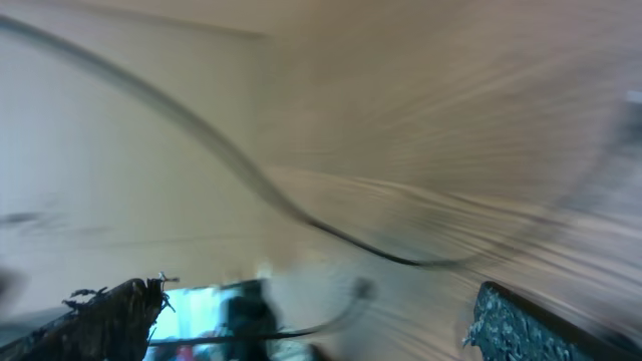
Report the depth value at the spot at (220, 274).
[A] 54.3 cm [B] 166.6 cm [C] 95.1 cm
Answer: C
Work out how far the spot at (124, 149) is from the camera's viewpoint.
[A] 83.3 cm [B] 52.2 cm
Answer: A
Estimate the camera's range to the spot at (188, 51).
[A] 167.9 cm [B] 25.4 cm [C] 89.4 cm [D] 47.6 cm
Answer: C
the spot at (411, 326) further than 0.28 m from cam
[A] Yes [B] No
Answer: A
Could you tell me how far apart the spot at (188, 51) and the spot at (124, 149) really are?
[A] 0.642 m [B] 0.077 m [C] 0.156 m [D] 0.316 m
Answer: D
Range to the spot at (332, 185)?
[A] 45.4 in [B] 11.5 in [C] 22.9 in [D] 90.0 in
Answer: C
